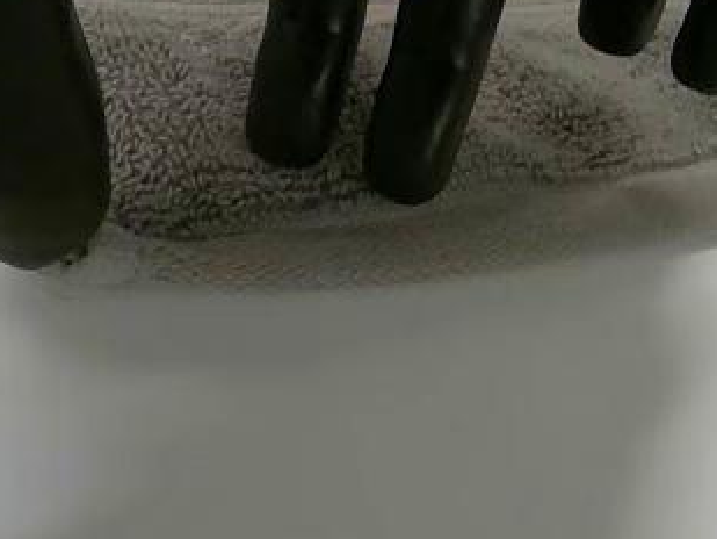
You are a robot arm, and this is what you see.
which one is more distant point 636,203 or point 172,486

The more distant is point 636,203.

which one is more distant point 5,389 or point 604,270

The more distant is point 604,270.

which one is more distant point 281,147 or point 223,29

The more distant is point 223,29.

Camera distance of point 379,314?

The depth is 14.6 centimeters.

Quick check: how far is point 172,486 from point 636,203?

11.2 centimeters or so.

